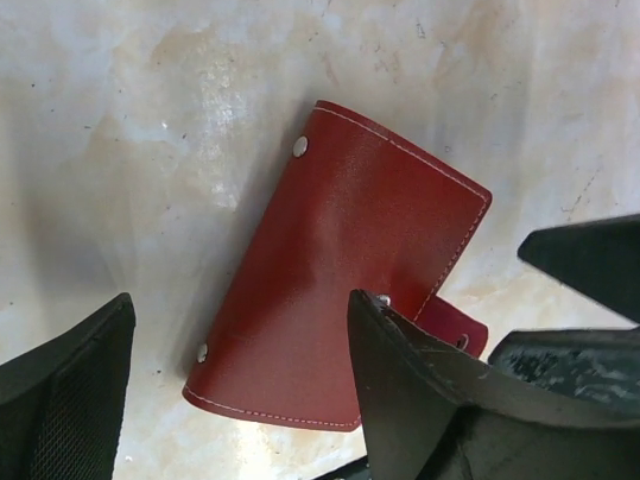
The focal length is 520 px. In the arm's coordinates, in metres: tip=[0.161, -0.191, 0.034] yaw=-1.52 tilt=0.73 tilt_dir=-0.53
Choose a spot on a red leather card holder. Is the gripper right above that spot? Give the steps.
Red leather card holder: at (374, 213)
Spot straight below the gripper: (212, 277)
Offset right in the picture ~ 0.045 m
Offset up in the picture ~ 0.023 m
Picture right, in the arm's axes = (cos(yaw), sin(yaw)) = (cos(-1.52), sin(-1.52)) = (0.051, -0.999)
Picture up, in the arm's axes = (-sin(yaw), cos(yaw)) = (0.999, 0.051)
Move = offset right * picture right + offset up * picture up = 0.045 * (0.051, -0.999) + 0.023 * (0.999, 0.051) = (0.025, -0.044) m
Target = tip + move = (0.161, -0.191) + (0.025, -0.044) = (0.186, -0.235) m
Length of the move = sqrt(0.025**2 + (-0.044)**2) = 0.051 m
Lined up (within 0.02 m)? 0.051 >= 0.02, so no
